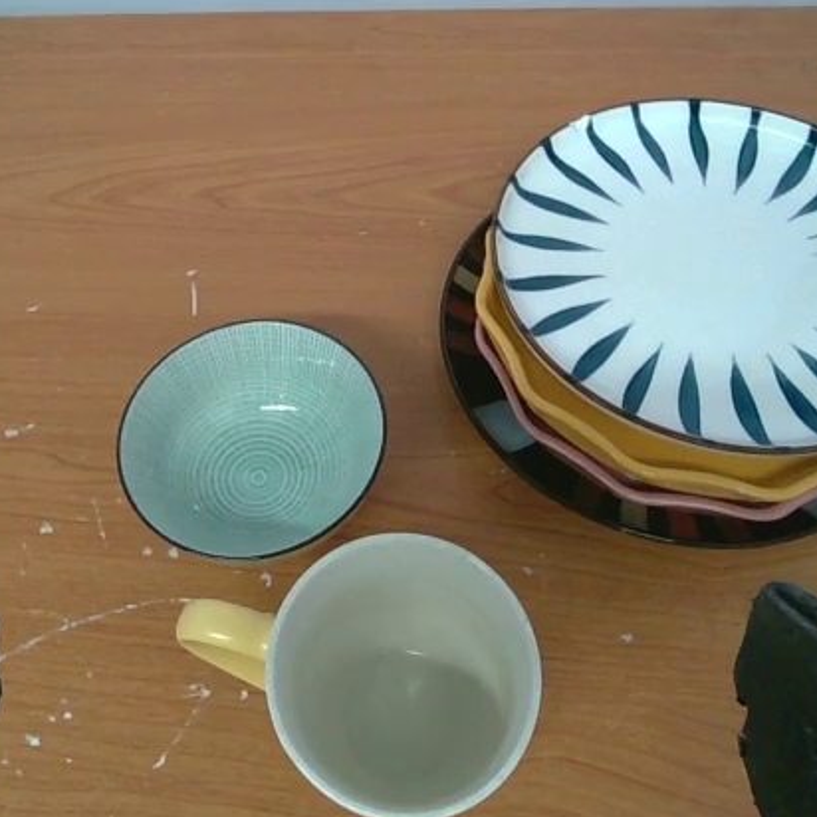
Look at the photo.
To line up on the yellow mug, the camera view shows the gripper should go down.
The pale blue-green bowl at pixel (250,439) lies roughly 278 millimetres from the fingertips.
The sideways correction needed to align the end effector with the yellow mug is 15 millimetres right.
The approach-axis offset between the TCP and the yellow mug is 143 millimetres.
